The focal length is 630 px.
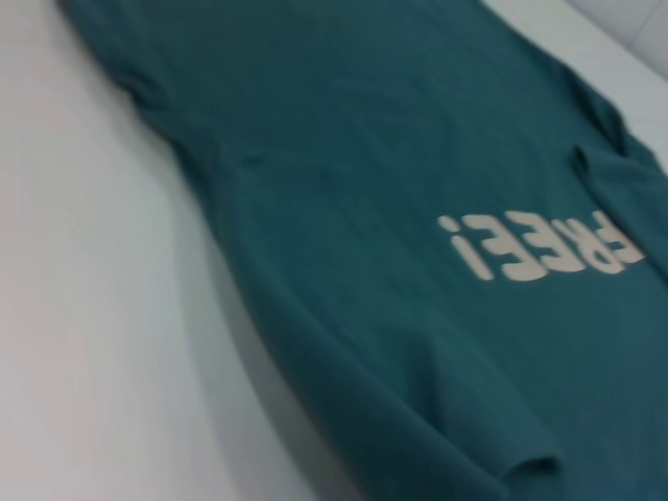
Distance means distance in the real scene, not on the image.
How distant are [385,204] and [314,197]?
0.046m

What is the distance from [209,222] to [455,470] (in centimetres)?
15.3

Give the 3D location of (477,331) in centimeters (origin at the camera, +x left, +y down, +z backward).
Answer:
(-7.2, 3.7, -30.5)

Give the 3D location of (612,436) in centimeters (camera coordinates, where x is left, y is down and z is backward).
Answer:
(-12.9, 8.3, -29.1)

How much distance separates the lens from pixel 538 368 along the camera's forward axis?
30.4 centimetres

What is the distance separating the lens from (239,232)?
0.289m

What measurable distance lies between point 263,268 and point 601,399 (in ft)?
0.570

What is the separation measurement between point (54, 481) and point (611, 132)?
0.564 meters

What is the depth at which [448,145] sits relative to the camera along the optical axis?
0.448 m

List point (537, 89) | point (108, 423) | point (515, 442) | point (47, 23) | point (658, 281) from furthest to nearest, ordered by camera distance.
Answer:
point (537, 89) → point (658, 281) → point (47, 23) → point (515, 442) → point (108, 423)

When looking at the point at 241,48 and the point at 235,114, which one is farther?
the point at 241,48

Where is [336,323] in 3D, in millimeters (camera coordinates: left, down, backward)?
(-4, 29, -268)

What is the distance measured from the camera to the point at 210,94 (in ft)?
1.213

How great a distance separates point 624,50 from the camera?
93.4 cm

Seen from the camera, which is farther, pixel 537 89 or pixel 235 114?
pixel 537 89

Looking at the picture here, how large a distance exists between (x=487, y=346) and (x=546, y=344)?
39 mm

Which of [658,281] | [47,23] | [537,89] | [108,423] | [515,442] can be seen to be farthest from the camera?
[537,89]

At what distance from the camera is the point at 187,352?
238 millimetres

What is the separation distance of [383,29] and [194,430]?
448 mm

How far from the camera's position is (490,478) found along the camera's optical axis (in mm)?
222

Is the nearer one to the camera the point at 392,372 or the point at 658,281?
the point at 392,372

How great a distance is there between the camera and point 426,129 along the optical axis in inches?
17.82

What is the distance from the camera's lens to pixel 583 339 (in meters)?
0.337
